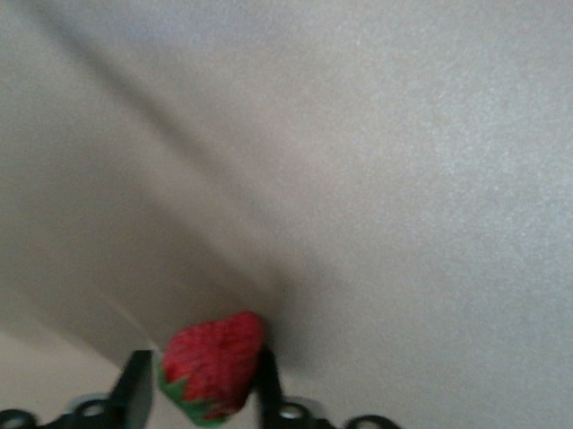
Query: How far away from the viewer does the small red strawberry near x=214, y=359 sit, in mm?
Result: 132 mm.
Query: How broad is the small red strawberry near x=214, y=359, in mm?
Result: 38 mm.
